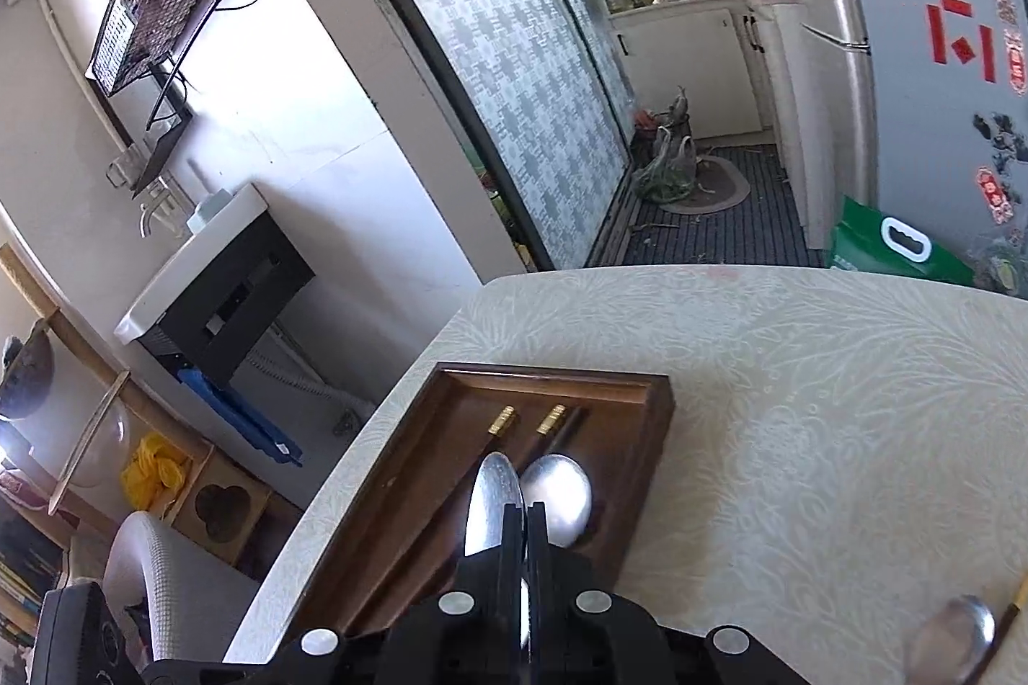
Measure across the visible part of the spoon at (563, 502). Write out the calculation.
Actual size ≈ 4.5 cm
Opposite edges: (537, 458), (582, 532)
Size in pixels = √((582 − 537)² + (532 − 458)²) = 87 px
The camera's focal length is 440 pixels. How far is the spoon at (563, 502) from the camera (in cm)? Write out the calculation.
Distance = focal length × actual size / size in pixels = 440 × 4.5 / 87 = 22.8 cm
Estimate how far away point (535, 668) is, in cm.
6.9
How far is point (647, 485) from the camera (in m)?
0.226
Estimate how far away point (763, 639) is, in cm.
15.5
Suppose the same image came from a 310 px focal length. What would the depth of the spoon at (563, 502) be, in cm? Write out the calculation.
Distance = focal length × actual size / size in pixels = 310 × 4.5 / 87 = 16.0 cm
